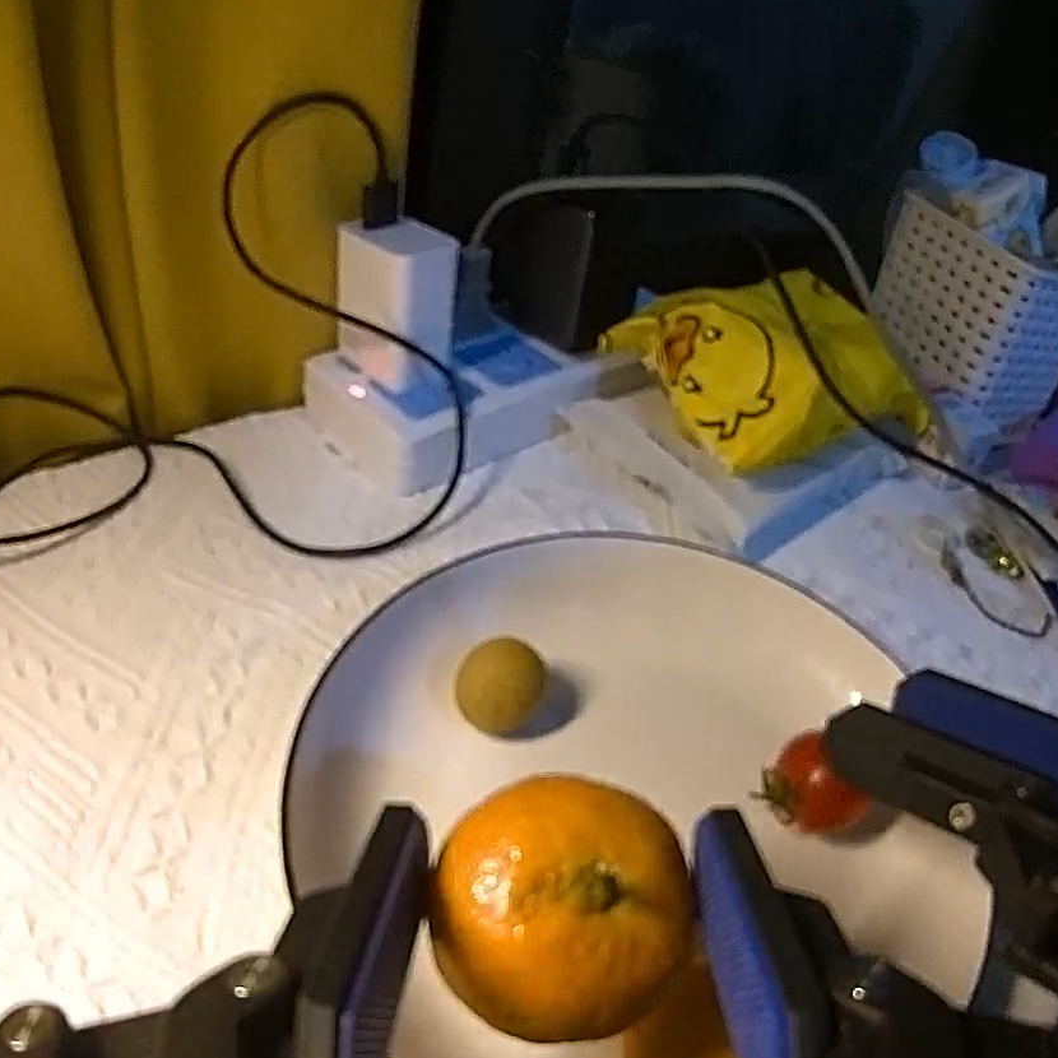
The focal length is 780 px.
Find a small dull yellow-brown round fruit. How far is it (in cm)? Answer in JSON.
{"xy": [499, 683], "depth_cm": 19.7}
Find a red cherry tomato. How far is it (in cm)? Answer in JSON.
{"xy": [811, 799], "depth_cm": 19.0}
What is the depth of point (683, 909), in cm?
11.2
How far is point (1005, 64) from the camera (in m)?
0.493
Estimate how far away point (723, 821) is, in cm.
11.4
